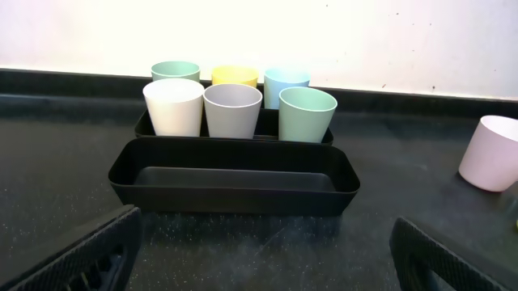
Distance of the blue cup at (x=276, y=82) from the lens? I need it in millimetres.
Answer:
About 401 millimetres
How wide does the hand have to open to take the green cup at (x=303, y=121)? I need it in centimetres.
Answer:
About 6.5 centimetres
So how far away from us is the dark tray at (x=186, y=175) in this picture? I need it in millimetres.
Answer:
About 333 millimetres
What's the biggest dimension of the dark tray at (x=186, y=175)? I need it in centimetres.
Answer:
About 26.4 centimetres
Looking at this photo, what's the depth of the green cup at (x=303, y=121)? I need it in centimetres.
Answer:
About 32.9 centimetres
